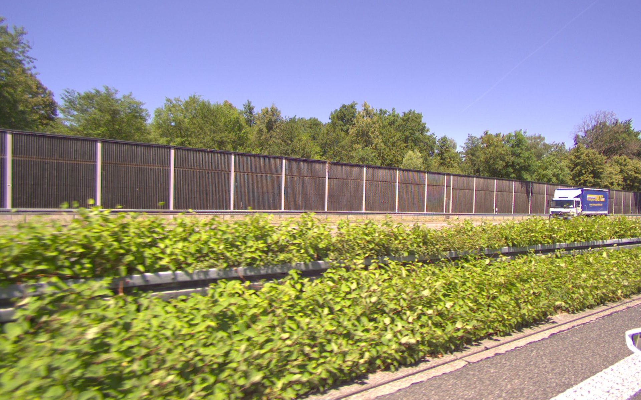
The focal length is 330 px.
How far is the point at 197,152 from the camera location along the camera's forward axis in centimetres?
2262

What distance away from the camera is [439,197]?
35380mm

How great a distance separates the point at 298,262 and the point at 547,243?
5.89m

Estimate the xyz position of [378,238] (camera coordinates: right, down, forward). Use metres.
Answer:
(0.74, 0.46, 4.41)

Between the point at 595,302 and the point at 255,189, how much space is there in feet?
71.6

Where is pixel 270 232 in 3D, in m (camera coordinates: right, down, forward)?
(-0.65, 0.36, 4.09)

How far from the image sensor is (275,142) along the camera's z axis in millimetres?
42952

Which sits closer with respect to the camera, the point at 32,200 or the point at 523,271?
the point at 523,271

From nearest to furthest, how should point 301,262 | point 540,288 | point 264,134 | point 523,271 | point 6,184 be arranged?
point 301,262 → point 540,288 → point 523,271 → point 6,184 → point 264,134

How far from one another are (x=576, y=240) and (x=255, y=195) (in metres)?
20.4

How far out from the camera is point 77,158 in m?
19.2

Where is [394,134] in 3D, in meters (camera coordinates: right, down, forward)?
(10.96, -9.96, 50.26)

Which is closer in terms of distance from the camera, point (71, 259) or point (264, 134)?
point (71, 259)

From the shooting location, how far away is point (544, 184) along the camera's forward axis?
46.6 metres

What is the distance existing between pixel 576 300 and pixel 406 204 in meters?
28.3

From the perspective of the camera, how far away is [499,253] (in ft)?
16.8

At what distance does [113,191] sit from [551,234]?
2219 centimetres

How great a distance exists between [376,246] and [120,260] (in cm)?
311

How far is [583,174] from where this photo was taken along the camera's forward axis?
5558 cm

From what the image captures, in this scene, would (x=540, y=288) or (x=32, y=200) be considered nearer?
(x=540, y=288)

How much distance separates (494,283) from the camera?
4.37 meters

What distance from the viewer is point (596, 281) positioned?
535cm

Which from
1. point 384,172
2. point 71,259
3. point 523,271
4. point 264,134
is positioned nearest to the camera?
point 71,259
